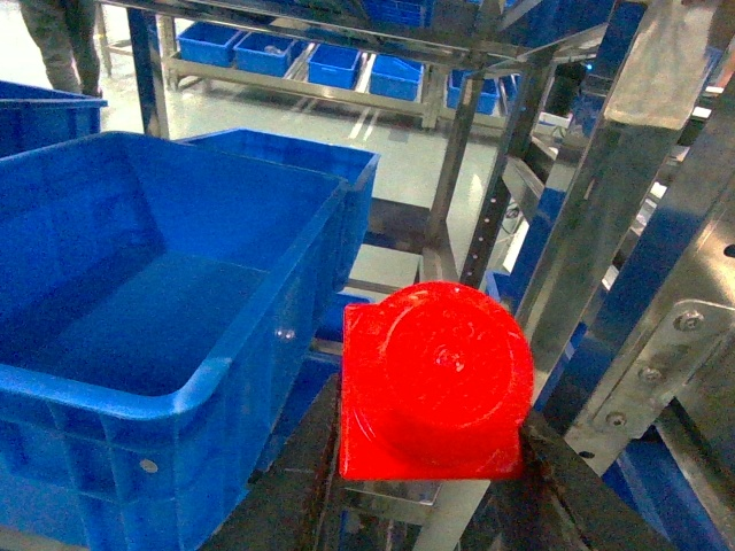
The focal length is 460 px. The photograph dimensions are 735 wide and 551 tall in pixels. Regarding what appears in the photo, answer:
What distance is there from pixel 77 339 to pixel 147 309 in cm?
8.2

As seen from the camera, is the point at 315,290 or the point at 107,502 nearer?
the point at 107,502

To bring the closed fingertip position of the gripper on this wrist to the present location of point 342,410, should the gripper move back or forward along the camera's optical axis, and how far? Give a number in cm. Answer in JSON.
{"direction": "back", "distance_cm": 2.2}

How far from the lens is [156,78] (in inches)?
38.08

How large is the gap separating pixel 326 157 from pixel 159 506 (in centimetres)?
87.0

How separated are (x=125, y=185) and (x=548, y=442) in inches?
26.60

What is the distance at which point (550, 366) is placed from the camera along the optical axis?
11.23 inches

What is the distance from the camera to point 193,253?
672 mm

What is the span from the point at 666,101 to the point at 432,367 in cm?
19.1

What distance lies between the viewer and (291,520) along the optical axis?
0.210 ft

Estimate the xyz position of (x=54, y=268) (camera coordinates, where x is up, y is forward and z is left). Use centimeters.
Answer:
(2.2, 54.0, 37.3)

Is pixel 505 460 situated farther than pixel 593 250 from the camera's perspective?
No

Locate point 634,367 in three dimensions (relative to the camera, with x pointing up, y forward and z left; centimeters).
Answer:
(-5.6, 31.1, -17.8)

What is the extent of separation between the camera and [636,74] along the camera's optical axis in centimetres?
18.7

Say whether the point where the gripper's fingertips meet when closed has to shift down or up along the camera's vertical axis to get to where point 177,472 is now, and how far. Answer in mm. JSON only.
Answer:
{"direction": "down", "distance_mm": 77}

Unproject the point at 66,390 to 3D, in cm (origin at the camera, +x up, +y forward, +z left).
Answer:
(-4.9, 21.7, 14.4)

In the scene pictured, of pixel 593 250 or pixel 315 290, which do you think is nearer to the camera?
pixel 593 250

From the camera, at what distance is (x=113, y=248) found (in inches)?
25.11

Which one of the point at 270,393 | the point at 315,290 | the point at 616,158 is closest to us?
the point at 616,158

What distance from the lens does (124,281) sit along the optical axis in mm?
590

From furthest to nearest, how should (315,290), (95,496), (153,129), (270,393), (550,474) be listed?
(153,129), (315,290), (270,393), (95,496), (550,474)

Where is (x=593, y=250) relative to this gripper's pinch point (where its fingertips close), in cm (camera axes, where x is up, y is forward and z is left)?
(4.1, 13.5, -10.5)

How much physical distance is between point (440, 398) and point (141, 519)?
27.1cm

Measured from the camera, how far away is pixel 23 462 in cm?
25.2

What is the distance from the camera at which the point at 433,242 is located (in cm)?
102.2

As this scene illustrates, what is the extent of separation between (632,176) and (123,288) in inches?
22.41

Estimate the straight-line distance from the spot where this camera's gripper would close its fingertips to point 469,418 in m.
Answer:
0.035
